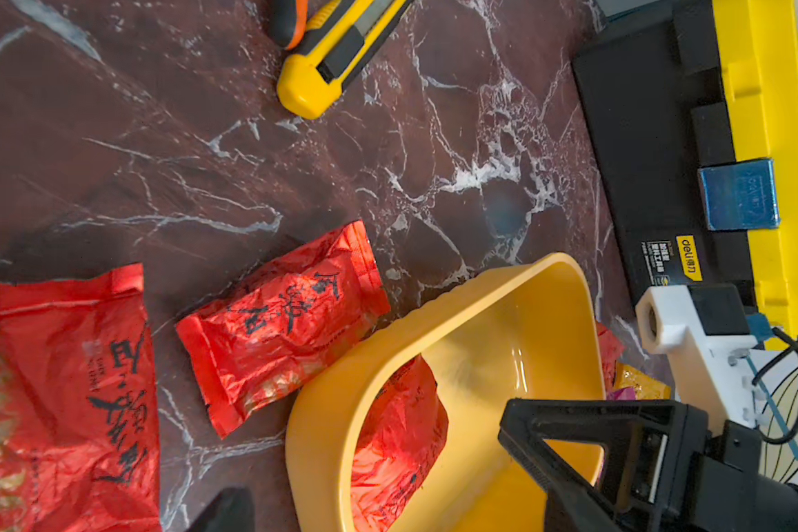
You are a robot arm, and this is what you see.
What's the left/right, up/down, in/out move that gets the jaws onto the yellow utility knife? Answer in centimetres. Answer in a sentence.
It's 2.5 centimeters to the left, 7.2 centimeters up and 21.4 centimeters forward.
Operator question: is the red tea bag located at (56, 484) to the gripper's left in this view? Return a boolean.
True
From the camera, how far is the red tea bag located at (56, 484)? Answer in centimetres. Tell me briefly.
14.6 centimeters from the camera.
